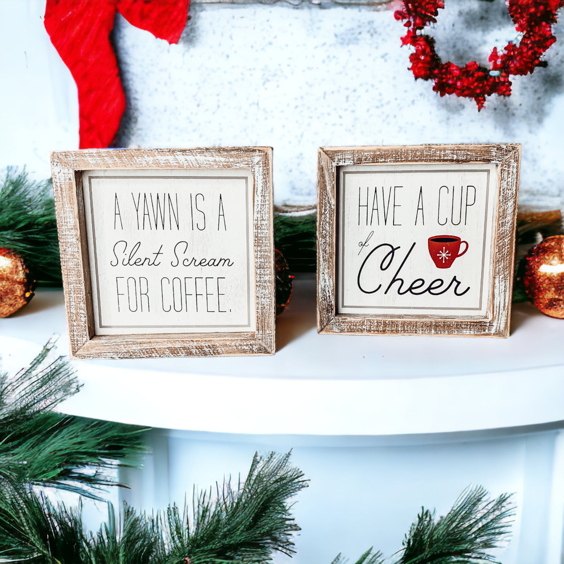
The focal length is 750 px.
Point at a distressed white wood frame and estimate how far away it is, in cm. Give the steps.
Location: (81, 262)
Endpoints: (55, 201), (274, 309)
Apparent span = sqrt((274 - 55)**2 + (309 - 201)**2) = 244 px
Real span ~ 19.6 cm
Depth = focal length * real span / apparent span = 750 * 19.6 / 244 = 60.2 cm
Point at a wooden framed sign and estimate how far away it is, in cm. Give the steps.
Location: (166, 250)
Endpoints: (54, 193), (274, 308)
Apparent span = sqrt((274 - 54)**2 + (308 - 193)**2) = 248 px
Real span ~ 20.2 cm
Depth = focal length * real span / apparent span = 750 * 20.2 / 248 = 61.1 cm
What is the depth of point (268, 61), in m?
0.738
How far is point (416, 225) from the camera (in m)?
0.625
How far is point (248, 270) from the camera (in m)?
0.612
